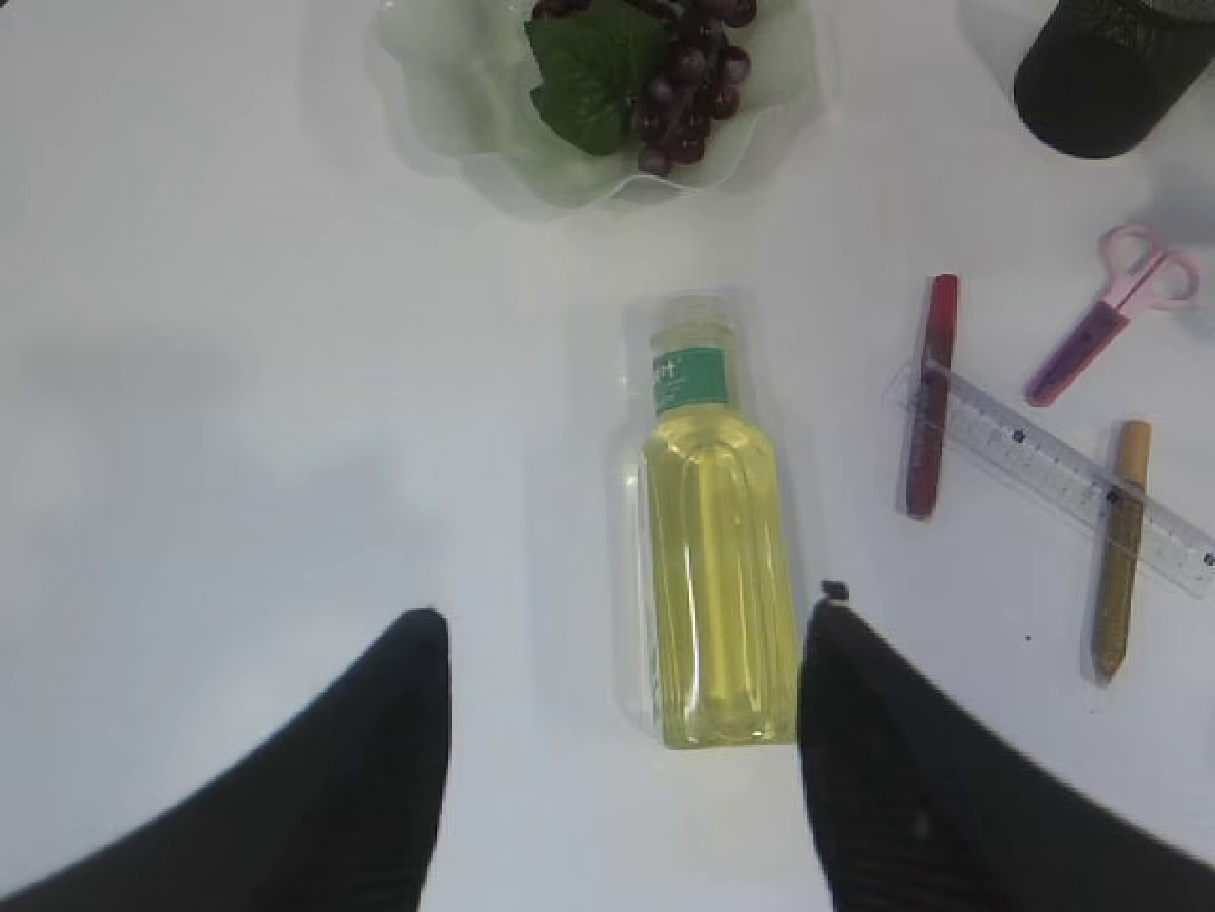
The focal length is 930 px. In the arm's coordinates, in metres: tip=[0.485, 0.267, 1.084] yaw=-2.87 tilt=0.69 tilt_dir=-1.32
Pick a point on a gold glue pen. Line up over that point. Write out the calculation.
Gold glue pen: pixel (1121, 551)
Where the gripper would land: (599, 722)
Offset right in the image ≈ 0.243 m
Offset up in the image ≈ 0.080 m
Image right, in the arm's axes = (cos(yaw), sin(yaw)) = (cos(-2.87), sin(-2.87)) = (-0.963, -0.268)
Image up, in the arm's axes = (-sin(yaw), cos(yaw)) = (0.268, -0.963)
Move = offset right × image right + offset up × image up = 0.243 × (-0.963, -0.268) + 0.080 × (0.268, -0.963) = (-0.213, -0.142) m
New position = tip + move = (0.485, 0.267) + (-0.213, -0.142) = (0.272, 0.125) m
Distance to move = √((-0.213)² + (-0.142)²) = 0.256 m
Lined up before the move (within 0.02 m)? 0.256 ≥ 0.02, so no
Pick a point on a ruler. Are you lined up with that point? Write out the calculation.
Ruler: pixel (1062, 477)
Where the gripper would land: (599, 722)
Offset right in the image ≈ 0.223 m
Offset up in the image ≈ 0.116 m
Image right, in the arm's axes = (cos(yaw), sin(yaw)) = (cos(-2.87), sin(-2.87)) = (-0.963, -0.268)
Image up, in the arm's axes = (-sin(yaw), cos(yaw)) = (0.268, -0.963)
Move = offset right × image right + offset up × image up = 0.223 × (-0.963, -0.268) + 0.116 × (0.268, -0.963) = (-0.184, -0.171) m
New position = tip + move = (0.485, 0.267) + (-0.184, -0.171) = (0.301, 0.096) m
Distance to move = √((-0.184)² + (-0.171)²) = 0.251 m
Lined up (within 0.02 m)? 0.251 ≥ 0.02, so no
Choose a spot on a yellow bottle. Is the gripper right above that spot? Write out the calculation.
Yellow bottle: pixel (712, 551)
Where the gripper would land: (599, 722)
Offset right in the image ≈ 0.047 m
Offset up in the image ≈ 0.067 m
Image right, in the arm's axes = (cos(yaw), sin(yaw)) = (cos(-2.87), sin(-2.87)) = (-0.963, -0.268)
Image up, in the arm's axes = (-sin(yaw), cos(yaw)) = (0.268, -0.963)
Move = offset right × image right + offset up × image up = 0.047 × (-0.963, -0.268) + 0.067 × (0.268, -0.963) = (-0.027, -0.077) m
New position = tip + move = (0.485, 0.267) + (-0.027, -0.077) = (0.458, 0.190) m
Distance to move = √((-0.027)² + (-0.077)²) = 0.082 m
Lined up (within 0.02 m)? 0.082 ≥ 0.02, so no
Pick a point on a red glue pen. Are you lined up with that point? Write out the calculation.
Red glue pen: pixel (929, 396)
Where the gripper would land: (599, 722)
Offset right in the image ≈ 0.162 m
Offset up in the image ≈ 0.155 m
Image right, in the arm's axes = (cos(yaw), sin(yaw)) = (cos(-2.87), sin(-2.87)) = (-0.963, -0.268)
Image up, in the arm's axes = (-sin(yaw), cos(yaw)) = (0.268, -0.963)
Move = offset right × image right + offset up × image up = 0.162 × (-0.963, -0.268) + 0.155 × (0.268, -0.963) = (-0.114, -0.193) m
New position = tip + move = (0.485, 0.267) + (-0.114, -0.193) = (0.371, 0.074) m
Distance to move = √((-0.114)² + (-0.193)²) = 0.224 m
Lined up (within 0.02 m)? 0.224 ≥ 0.02, so no
